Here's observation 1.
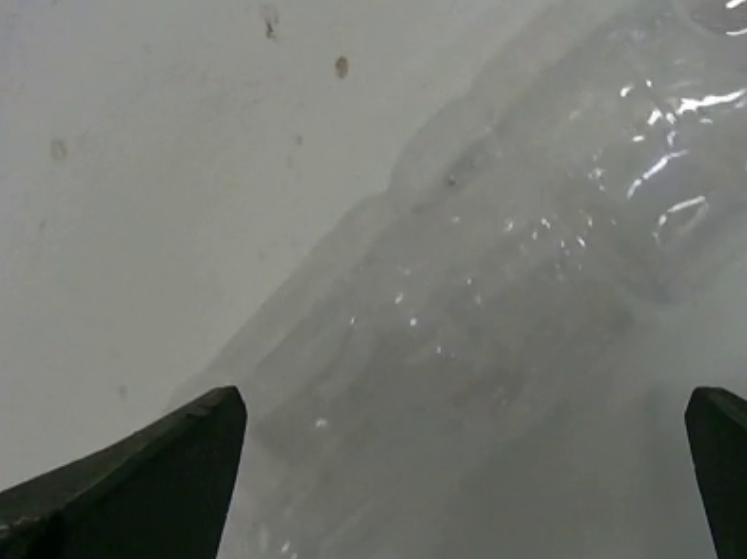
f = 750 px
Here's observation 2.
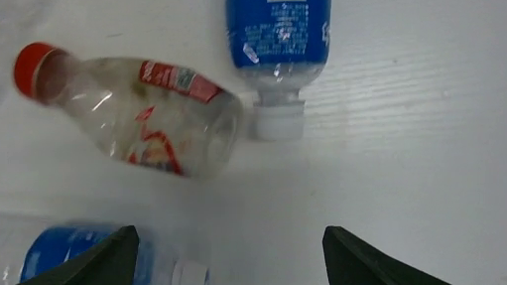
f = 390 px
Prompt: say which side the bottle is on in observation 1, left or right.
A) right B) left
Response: A)

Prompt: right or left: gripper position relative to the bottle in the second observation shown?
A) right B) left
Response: A)

